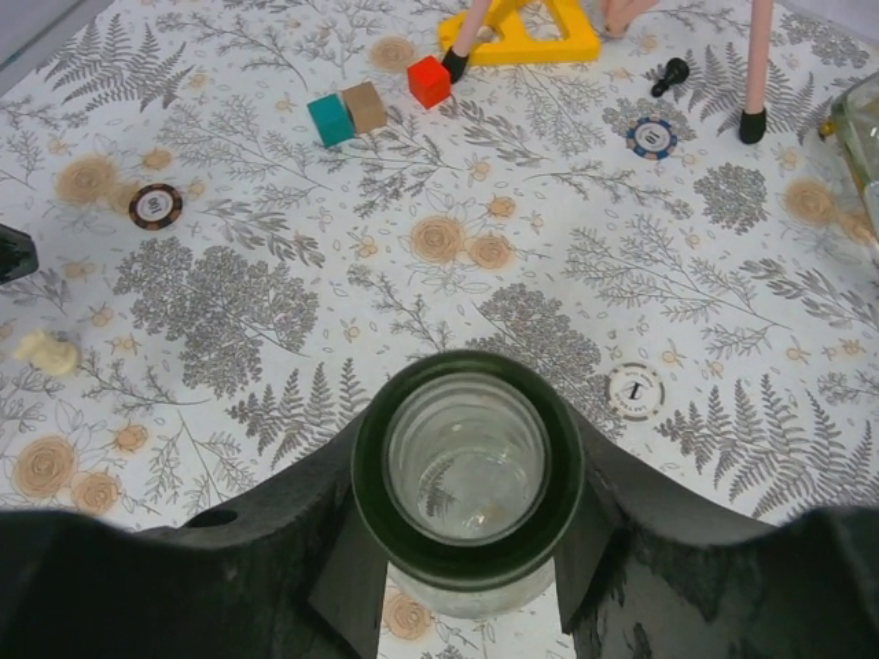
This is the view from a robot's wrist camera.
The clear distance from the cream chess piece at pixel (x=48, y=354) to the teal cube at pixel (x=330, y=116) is 23 cm.
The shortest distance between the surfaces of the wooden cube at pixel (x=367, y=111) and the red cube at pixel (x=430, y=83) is 3 cm.
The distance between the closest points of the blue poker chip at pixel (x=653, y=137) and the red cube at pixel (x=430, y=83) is 15 cm.
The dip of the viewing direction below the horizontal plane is 69°.
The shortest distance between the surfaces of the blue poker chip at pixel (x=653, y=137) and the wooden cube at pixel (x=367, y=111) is 19 cm.
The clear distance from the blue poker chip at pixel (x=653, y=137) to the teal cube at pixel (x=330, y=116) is 21 cm.
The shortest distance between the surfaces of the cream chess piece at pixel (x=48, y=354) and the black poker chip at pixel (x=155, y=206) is 10 cm.
